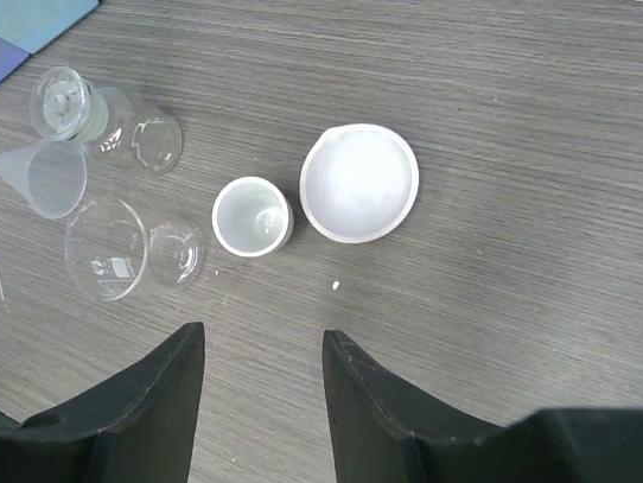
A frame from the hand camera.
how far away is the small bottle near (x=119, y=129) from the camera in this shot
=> 26.4 cm
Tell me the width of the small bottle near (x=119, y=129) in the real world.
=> 4.0 cm
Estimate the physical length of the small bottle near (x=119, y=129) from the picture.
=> 9.4 cm
